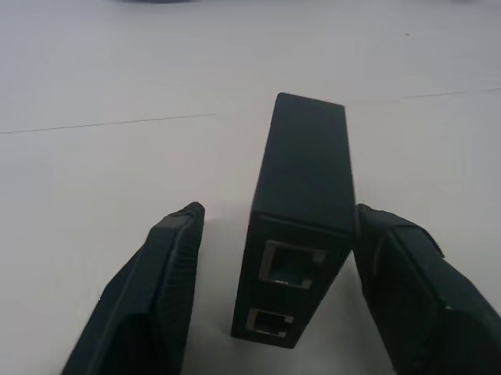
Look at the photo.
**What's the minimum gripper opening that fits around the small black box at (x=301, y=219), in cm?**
about 2.1 cm

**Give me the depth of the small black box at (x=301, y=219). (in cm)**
about 6.1 cm

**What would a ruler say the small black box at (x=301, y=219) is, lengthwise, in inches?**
about 2.8 in

